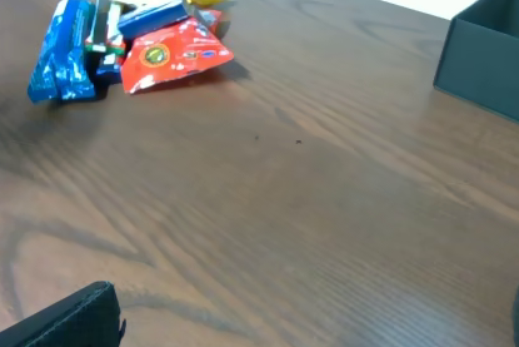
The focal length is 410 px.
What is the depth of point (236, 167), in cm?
34.0
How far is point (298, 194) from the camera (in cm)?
32.1
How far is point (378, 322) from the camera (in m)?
0.247
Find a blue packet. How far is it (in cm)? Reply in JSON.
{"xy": [148, 19], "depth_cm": 43.7}
